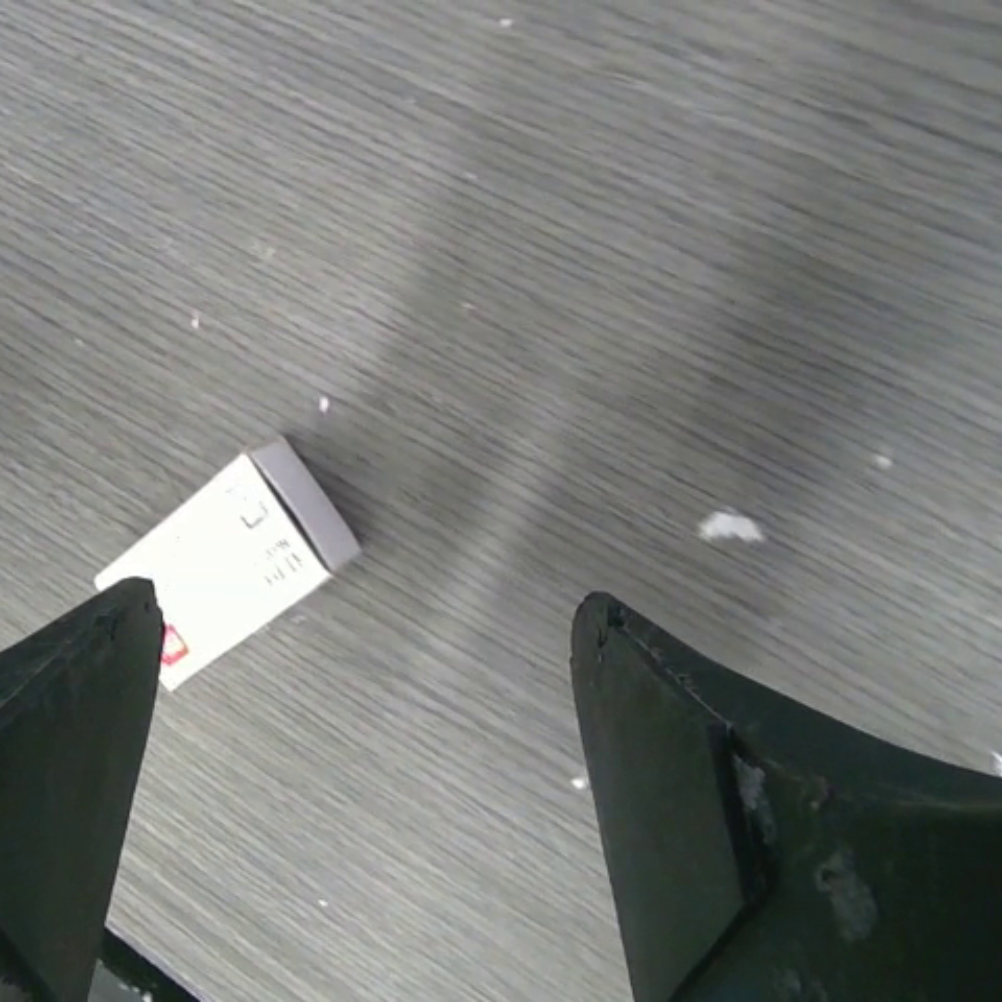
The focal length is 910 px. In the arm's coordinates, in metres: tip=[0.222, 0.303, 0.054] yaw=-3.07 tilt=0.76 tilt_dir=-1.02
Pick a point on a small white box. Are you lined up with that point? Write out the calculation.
Small white box: at (255, 541)
Where the gripper would land if lowered vertically: (447, 545)
Error right in the picture ≈ -0.035 m
Error up in the picture ≈ 0.002 m
Picture right, in the arm's axes = (cos(yaw), sin(yaw)) = (cos(-3.07), sin(-3.07)) = (-0.997, -0.072)
Picture up, in the arm's axes = (-sin(yaw), cos(yaw)) = (0.072, -0.997)
Move = error right * picture right + error up * picture up = -0.035 * (-0.997, -0.072) + 0.002 * (0.072, -0.997) = (0.035, 0.001) m
New position = tip + move = (0.222, 0.303) + (0.035, 0.001) = (0.257, 0.304) m
Distance to move = sqrt(0.035^2 + 0.001^2) = 0.035 m
Lined up (within 0.02 m)? 0.035 >= 0.02, so no
